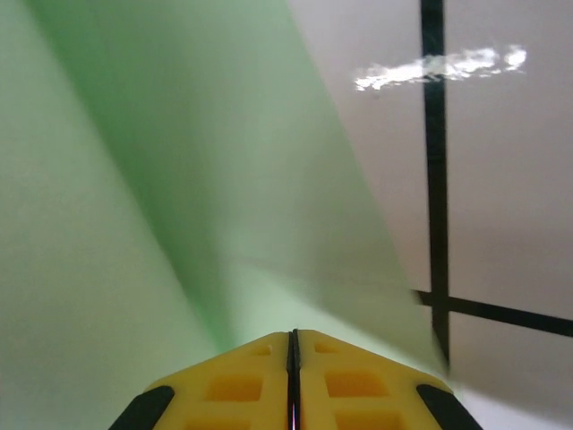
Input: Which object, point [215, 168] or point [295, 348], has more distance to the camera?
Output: point [215, 168]
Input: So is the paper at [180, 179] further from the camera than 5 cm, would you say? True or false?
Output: true
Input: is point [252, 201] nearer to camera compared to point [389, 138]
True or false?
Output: false
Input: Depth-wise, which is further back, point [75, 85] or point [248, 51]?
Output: point [75, 85]
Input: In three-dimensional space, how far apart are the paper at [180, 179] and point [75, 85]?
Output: 4.9 cm
